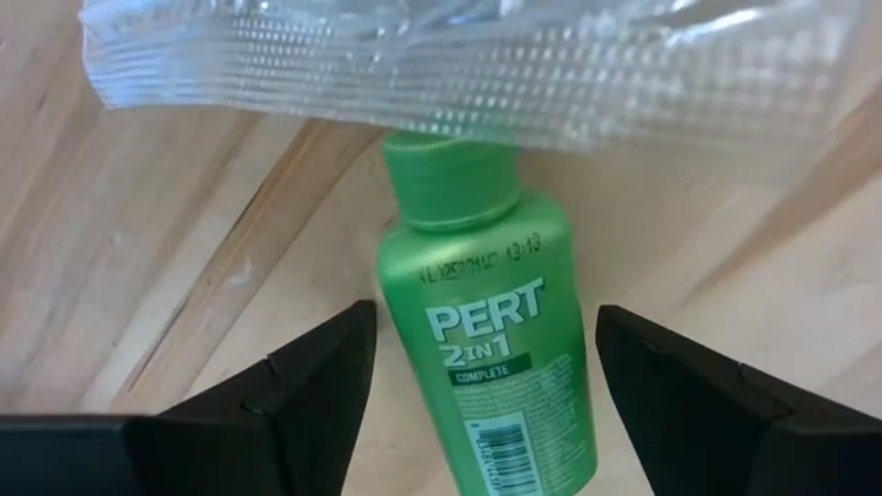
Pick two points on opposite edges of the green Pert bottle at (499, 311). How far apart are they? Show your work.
Physical size ≈ 3.5 cm
Opposite edges: (395, 324), (577, 303)
Apparent size = √((577 − 395)² + (324 − 303)²) = 183 px
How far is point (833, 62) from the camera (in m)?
0.091
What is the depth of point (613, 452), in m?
0.139
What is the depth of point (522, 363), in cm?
8.4
